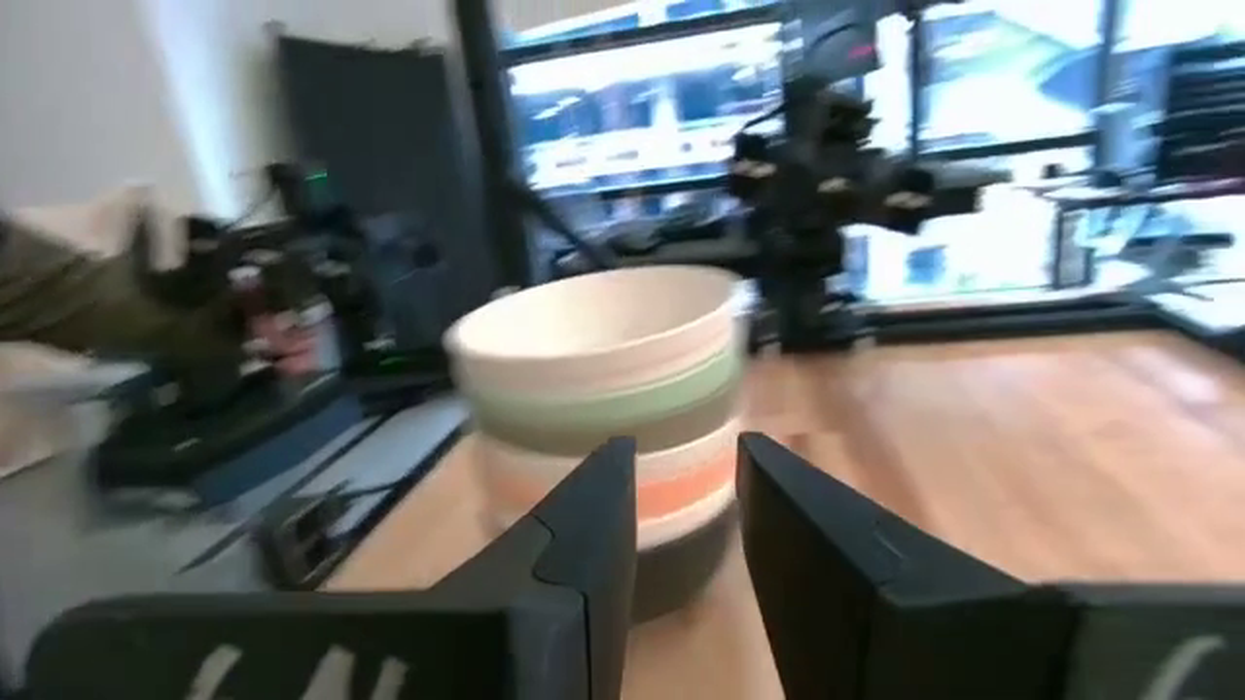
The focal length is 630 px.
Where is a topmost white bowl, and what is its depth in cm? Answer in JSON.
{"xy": [526, 358], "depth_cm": 26.7}
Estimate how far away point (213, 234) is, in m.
0.704
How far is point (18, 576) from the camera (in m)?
1.348
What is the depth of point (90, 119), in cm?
247.1
